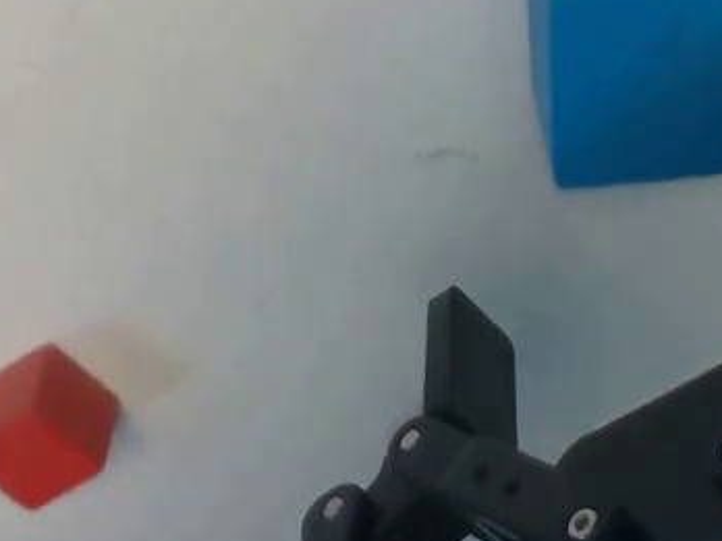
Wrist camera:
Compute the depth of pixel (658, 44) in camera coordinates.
Pixel (658, 44) lies at roughly 25.7 cm from the camera.
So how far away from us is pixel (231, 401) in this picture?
The depth of pixel (231, 401) is 38.2 cm.
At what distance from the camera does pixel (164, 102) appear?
Relative to the camera, pixel (164, 102) sits at a depth of 32.5 cm.
